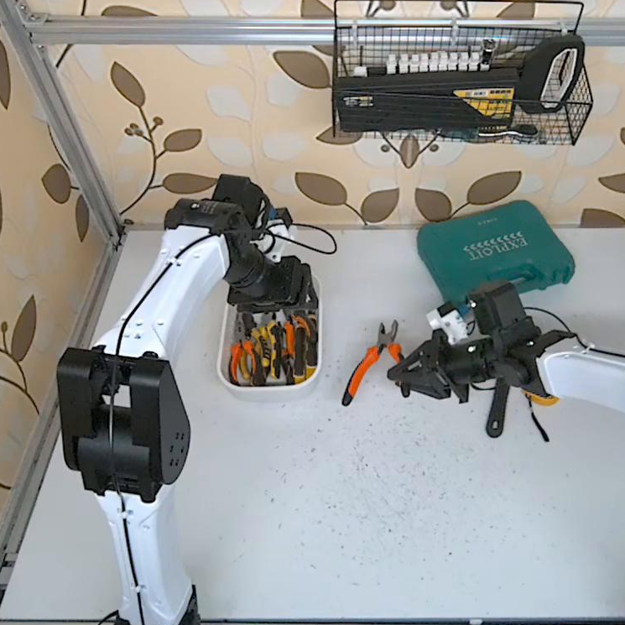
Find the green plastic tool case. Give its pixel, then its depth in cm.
(508, 247), 113.3 cm
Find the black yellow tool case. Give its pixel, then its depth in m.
(368, 102), 0.846 m
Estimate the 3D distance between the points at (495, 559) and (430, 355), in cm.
29.3
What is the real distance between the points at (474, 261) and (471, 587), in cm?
53.7
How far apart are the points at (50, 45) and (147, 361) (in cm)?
69.8
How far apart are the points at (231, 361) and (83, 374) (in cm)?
48.7
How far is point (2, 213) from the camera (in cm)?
91.7
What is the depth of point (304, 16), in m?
0.931
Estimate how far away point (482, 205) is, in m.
1.222
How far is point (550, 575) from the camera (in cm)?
82.7
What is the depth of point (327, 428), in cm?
96.3
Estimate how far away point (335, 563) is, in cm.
83.9
